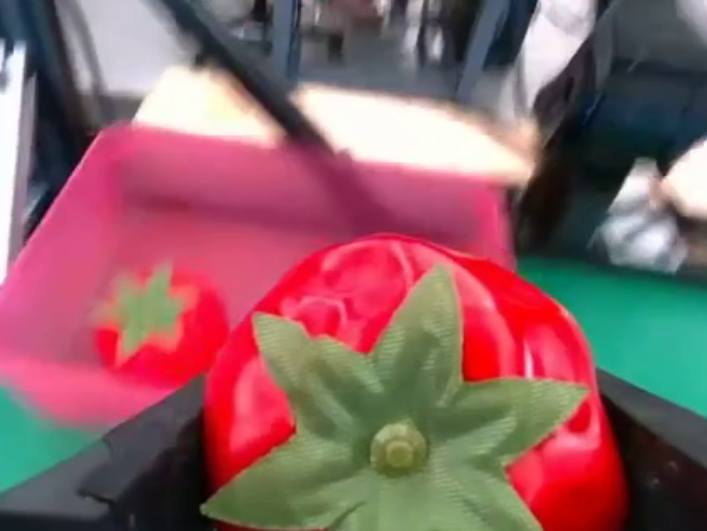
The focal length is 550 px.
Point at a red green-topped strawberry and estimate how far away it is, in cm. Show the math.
Location: (416, 467)
Opposite edges: (205, 422), (606, 422)
Size in the image = 606 - 205 = 401 px
Real size ≈ 5.7 cm
Distance from the camera = focal length · real size / size in the image = 550 · 5.7 / 401 = 7.8 cm
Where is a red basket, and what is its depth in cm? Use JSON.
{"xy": [217, 205], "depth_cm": 38.4}
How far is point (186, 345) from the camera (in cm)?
26.6
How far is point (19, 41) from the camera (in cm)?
31.2
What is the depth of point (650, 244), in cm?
40.0
